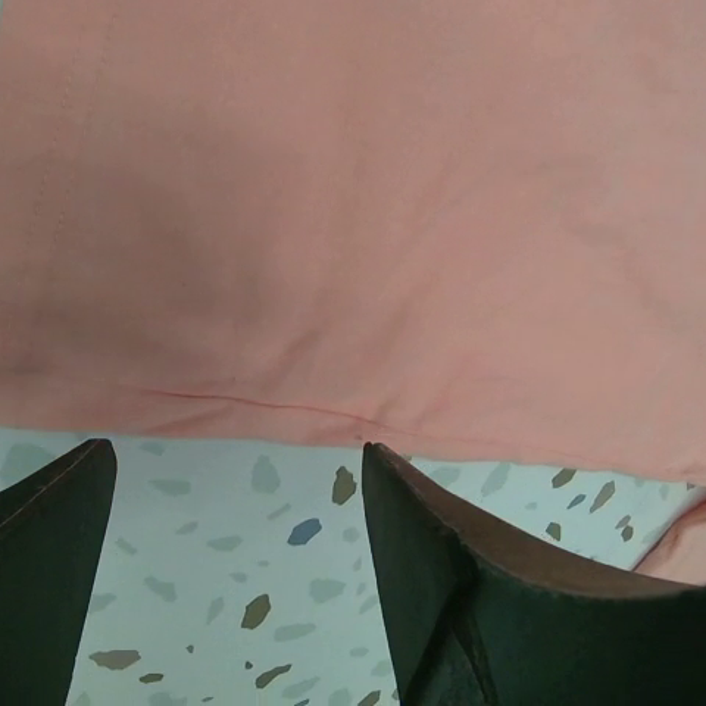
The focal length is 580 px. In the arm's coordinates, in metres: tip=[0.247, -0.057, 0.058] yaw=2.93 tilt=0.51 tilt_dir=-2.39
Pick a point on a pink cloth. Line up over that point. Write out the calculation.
Pink cloth: pixel (427, 227)
Spot straight below the gripper: (194, 369)
Gap right in the picture ≈ 0.083 m
Gap up in the picture ≈ 0.043 m
Picture right, in the arm's axes = (cos(yaw), sin(yaw)) = (cos(2.93), sin(2.93)) = (-0.978, 0.210)
Picture up, in the arm's axes = (-sin(yaw), cos(yaw)) = (-0.210, -0.978)
Move = gap right × picture right + gap up × picture up = 0.083 × (-0.978, 0.210) + 0.043 × (-0.210, -0.978) = (-0.090, -0.025) m
New position = tip + move = (0.247, -0.057) + (-0.090, -0.025) = (0.157, -0.082) m
Length of the move = √((-0.090)² + (-0.025)²) = 0.093 m
Lined up before moving (within 0.02 m)? 0.093 ≥ 0.02, so no
